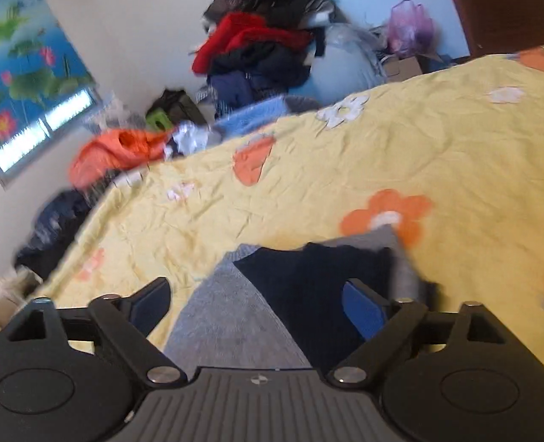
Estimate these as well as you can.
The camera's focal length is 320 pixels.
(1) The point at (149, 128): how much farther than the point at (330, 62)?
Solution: Roughly 78.8 cm.
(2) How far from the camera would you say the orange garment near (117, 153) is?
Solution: Roughly 94.8 cm.
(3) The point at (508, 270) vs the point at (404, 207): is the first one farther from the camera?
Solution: No.
